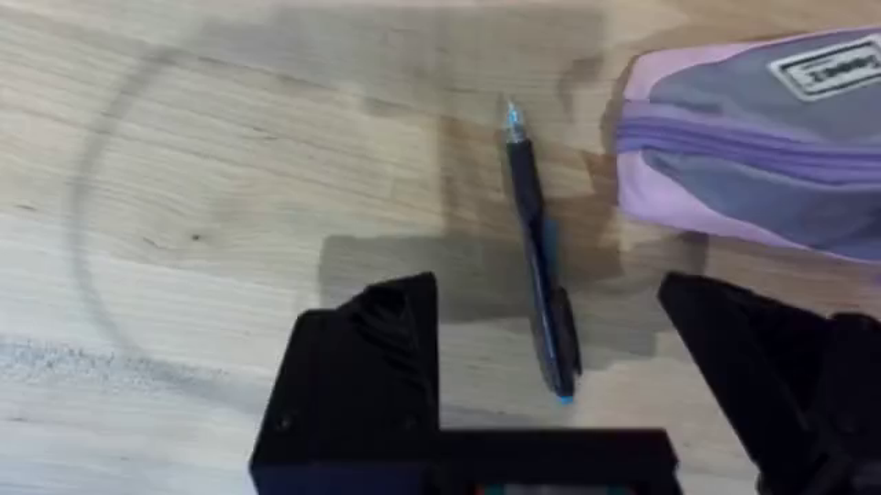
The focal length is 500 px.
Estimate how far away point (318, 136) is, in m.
0.213
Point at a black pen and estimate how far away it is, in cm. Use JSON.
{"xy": [541, 281], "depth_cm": 23.4}
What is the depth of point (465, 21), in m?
0.207
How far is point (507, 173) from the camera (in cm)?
22.5
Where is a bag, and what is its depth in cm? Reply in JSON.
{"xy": [771, 151], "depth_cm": 15.8}
